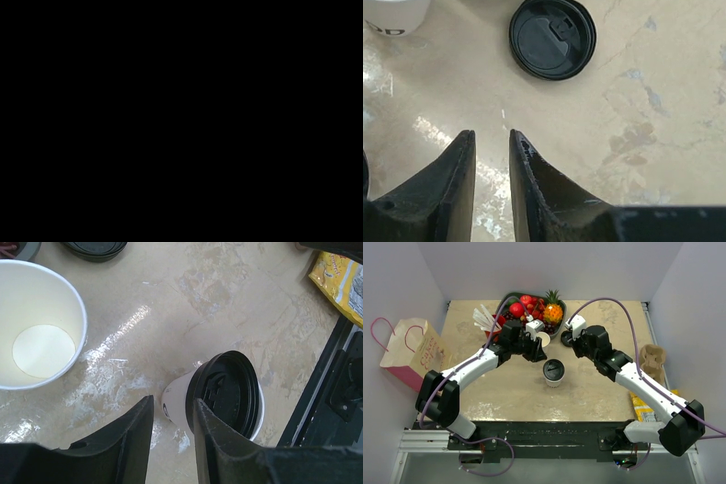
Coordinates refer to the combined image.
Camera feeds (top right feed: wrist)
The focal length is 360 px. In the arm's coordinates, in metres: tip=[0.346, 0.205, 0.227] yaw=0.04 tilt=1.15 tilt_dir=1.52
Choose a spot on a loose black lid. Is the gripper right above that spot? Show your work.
Loose black lid: pixel (553, 37)
Where the gripper would land: (450, 169)
Offset right in the image ~ 0.103 m
Offset up in the image ~ 0.137 m
Image right, in the arm's axes = (cos(yaw), sin(yaw)) = (cos(0.04), sin(0.04)) = (0.999, 0.040)
Image up, in the arm's axes = (-sin(yaw), cos(yaw)) = (-0.040, 0.999)
Move = offset right * image right + offset up * image up = 0.103 * (0.999, 0.040) + 0.137 * (-0.040, 0.999) = (0.097, 0.141) m
Goal = tip + move = (0.346, 0.205) + (0.097, 0.141) = (0.443, 0.346) m
Length of the move = sqrt(0.097**2 + 0.141**2) = 0.171 m
Lined up (within 0.02 m)? 0.171 >= 0.02, so no
